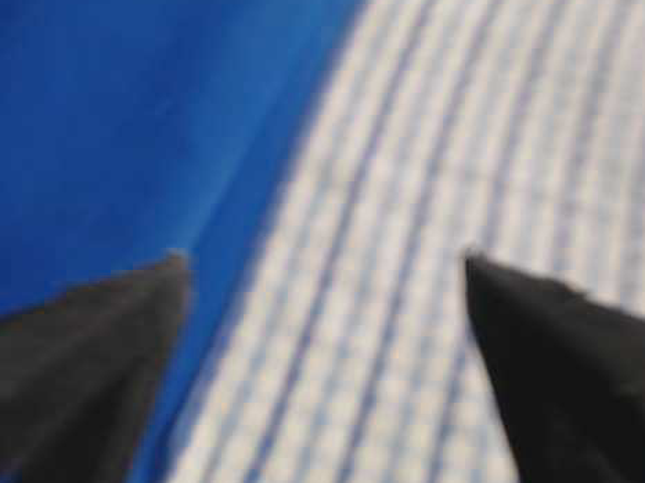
Question: Guess how far pixel (7, 422) is from the lens. Answer in mm. Write numbers in words.
Answer: ninety-three millimetres

Question: Is pixel (283, 270) nearer to the camera than pixel (476, 61), or the other way round?
Answer: pixel (283, 270)

Question: Less than 700 millimetres between the lens and pixel (407, 129)?
Answer: yes

Question: Measure the straight-line distance from pixel (514, 148) to pixel (245, 479). Answer in mm. Write numbers in words.
Answer: one hundred seventy-one millimetres

Question: how far away is pixel (476, 61) from pixel (194, 458)
Answer in mm. Write numbers in words.
Answer: two hundred ten millimetres

